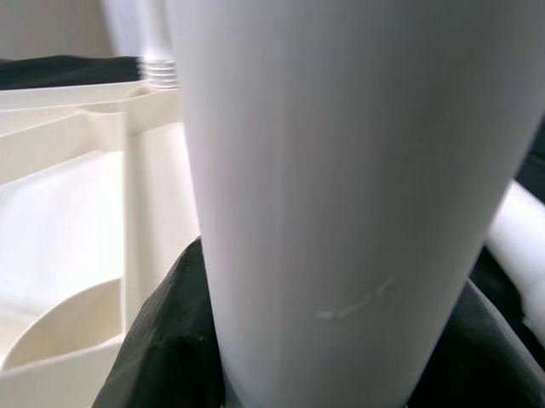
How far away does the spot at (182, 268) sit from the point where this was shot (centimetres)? 6.6 centimetres
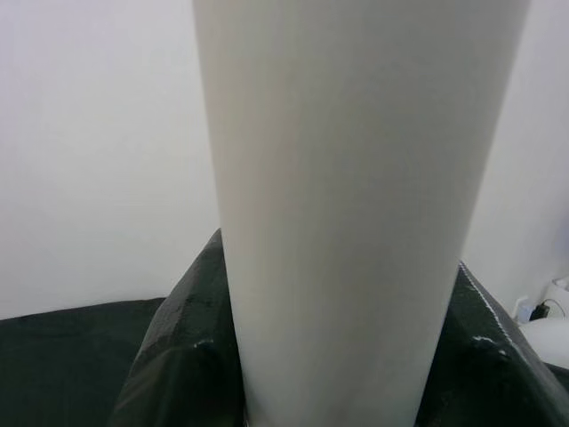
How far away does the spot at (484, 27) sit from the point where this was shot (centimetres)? 4.6 centimetres
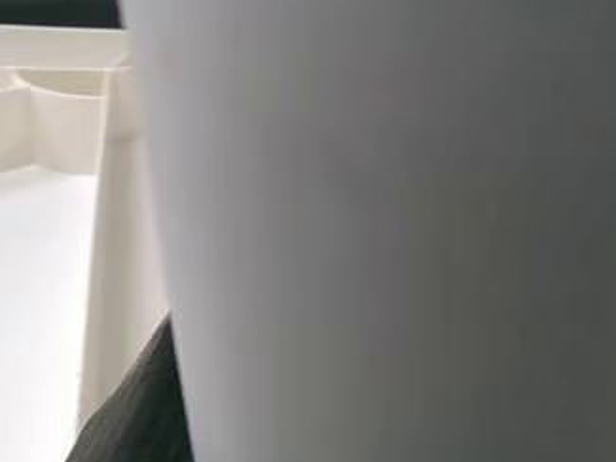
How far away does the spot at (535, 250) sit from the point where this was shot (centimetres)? 4.9 centimetres
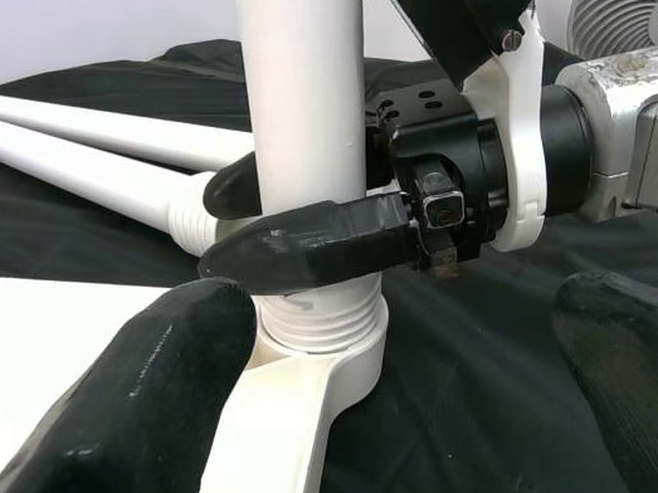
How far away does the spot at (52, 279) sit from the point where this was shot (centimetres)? 26.4 centimetres
